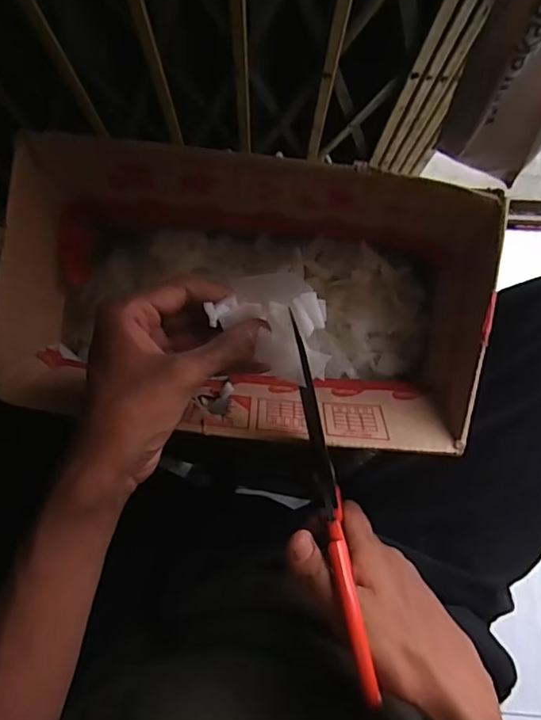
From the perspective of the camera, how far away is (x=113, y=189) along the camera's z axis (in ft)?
1.27

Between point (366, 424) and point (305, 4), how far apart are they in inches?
17.74

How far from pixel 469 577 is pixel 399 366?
205mm

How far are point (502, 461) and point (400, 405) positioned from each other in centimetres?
18.5

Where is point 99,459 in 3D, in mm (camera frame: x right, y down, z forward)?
(-85, 50, 259)

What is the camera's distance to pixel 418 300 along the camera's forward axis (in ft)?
1.45

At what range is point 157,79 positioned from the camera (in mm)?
668

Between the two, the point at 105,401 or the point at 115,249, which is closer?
the point at 105,401

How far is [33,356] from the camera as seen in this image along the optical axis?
376 mm

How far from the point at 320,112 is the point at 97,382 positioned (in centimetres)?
57.5

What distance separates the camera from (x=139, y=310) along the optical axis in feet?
0.96

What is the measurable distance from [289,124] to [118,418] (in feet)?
2.06

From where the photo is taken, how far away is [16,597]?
0.852 feet

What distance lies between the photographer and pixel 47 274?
38.9cm

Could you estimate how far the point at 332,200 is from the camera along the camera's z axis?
37.9 cm

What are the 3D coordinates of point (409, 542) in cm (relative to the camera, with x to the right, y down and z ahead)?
(12.8, 16.9, 48.4)

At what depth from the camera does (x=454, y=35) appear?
0.58 metres

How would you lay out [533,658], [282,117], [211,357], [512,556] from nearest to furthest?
[211,357]
[512,556]
[282,117]
[533,658]

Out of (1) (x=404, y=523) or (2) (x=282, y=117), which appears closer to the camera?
(1) (x=404, y=523)

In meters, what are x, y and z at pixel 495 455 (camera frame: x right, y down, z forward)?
(0.207, 0.089, 0.495)

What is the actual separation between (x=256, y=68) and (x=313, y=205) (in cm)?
36.7

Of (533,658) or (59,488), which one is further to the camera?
(533,658)

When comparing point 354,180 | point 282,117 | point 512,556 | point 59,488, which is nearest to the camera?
point 59,488
